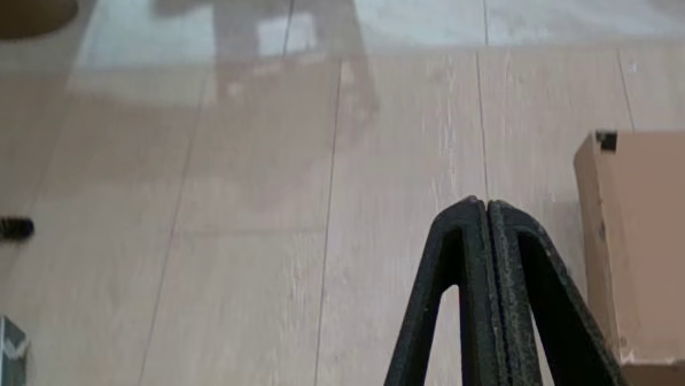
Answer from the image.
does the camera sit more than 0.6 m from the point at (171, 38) yes
